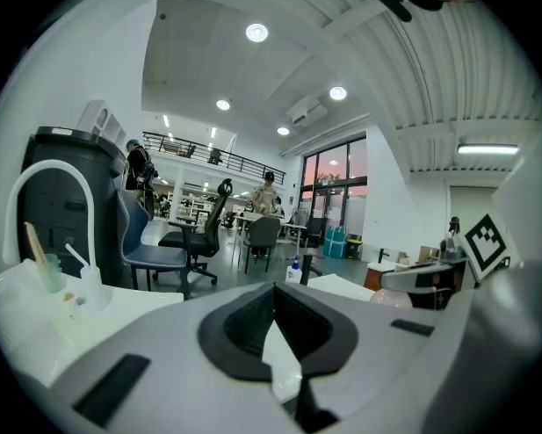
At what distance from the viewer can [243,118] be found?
190.94 inches

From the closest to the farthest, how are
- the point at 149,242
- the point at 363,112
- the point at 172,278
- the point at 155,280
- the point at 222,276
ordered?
the point at 155,280 → the point at 172,278 → the point at 222,276 → the point at 149,242 → the point at 363,112

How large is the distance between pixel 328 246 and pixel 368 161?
9.972 feet

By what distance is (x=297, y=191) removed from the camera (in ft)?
19.868

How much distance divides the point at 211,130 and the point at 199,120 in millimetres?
712

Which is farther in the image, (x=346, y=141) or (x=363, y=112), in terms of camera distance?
(x=346, y=141)

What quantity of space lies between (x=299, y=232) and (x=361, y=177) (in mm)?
3526

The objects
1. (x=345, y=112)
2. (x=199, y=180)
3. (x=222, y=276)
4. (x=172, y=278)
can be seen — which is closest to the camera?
(x=172, y=278)

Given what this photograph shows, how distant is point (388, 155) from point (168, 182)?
26.855 feet

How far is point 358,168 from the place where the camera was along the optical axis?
4.058 metres

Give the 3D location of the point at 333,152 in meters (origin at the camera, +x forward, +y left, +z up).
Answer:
(4.969, -2.630, 2.739)

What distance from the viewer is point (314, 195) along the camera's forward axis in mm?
5514

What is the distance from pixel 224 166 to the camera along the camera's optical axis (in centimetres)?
522.1

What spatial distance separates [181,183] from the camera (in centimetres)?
433.8

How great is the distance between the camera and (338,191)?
4649 mm

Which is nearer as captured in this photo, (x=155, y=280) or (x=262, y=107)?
(x=155, y=280)

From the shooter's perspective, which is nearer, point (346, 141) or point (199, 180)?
point (346, 141)

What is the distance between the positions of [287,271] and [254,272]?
51.54 inches

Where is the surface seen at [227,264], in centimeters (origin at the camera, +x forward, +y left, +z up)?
(179.6, 63.6, -69.3)

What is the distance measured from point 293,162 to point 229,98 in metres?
3.991

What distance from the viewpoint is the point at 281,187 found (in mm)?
6316

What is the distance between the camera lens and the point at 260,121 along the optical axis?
507.0 cm

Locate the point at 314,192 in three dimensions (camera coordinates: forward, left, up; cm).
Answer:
(552.3, -190.2, 105.3)
